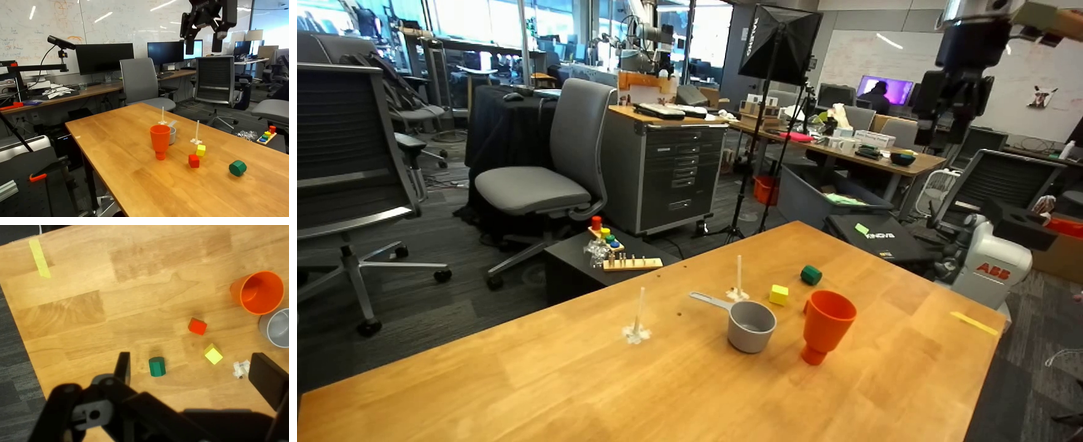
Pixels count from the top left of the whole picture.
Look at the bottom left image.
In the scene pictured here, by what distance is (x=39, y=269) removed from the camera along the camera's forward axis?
52.5 cm

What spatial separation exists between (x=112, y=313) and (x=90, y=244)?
162mm

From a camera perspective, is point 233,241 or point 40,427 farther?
point 233,241

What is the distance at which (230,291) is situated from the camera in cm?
51.3

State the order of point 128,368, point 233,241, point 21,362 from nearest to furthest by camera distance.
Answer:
1. point 128,368
2. point 233,241
3. point 21,362

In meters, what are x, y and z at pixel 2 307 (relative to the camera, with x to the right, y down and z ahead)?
(-0.815, -0.148, 1.299)

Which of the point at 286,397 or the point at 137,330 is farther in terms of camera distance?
the point at 137,330

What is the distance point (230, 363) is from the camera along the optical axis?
555 mm

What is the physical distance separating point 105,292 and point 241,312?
32.4 cm

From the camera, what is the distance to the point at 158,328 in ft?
1.787

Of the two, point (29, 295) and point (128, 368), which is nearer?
point (128, 368)

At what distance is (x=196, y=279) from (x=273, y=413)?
0.401 metres

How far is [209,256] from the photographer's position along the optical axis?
1.632 ft

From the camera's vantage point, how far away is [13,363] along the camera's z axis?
1.377 metres

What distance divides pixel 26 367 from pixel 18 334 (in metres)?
0.205

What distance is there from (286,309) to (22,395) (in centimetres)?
149.8

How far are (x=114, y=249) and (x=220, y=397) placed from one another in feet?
1.467

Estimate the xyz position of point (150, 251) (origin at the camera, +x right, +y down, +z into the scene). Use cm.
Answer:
(1.4, -18.4, 50.2)

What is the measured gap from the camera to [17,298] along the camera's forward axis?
546 mm

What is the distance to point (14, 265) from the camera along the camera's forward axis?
52.6 cm

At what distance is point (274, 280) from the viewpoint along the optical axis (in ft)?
1.314

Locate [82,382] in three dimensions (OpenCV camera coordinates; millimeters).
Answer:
(-162, 129, 591)

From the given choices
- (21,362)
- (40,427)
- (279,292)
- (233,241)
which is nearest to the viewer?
(40,427)
